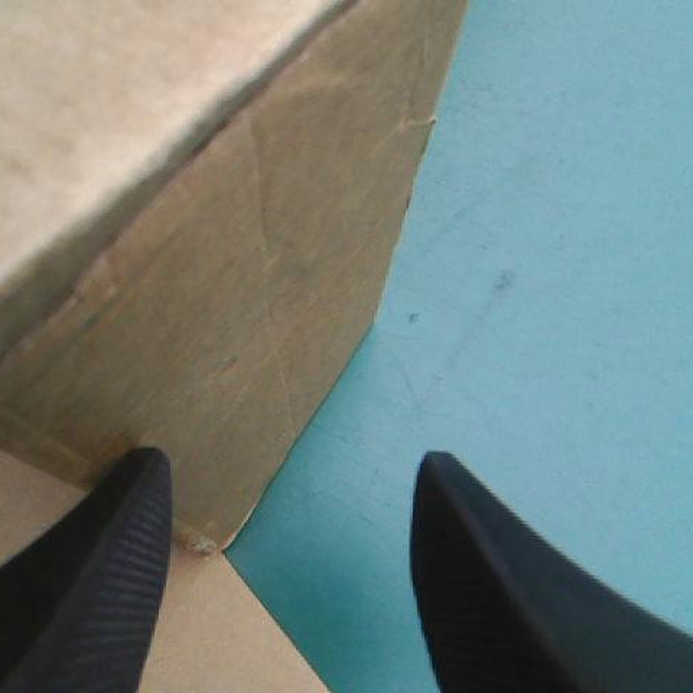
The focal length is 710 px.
<question>Up or down relative to the camera picture to get the arm pointing at the box @ (121, 212)?</question>
<answer>up</answer>
<question>Is the box @ (121, 212) to the gripper's left or to its right?</question>
<answer>left</answer>
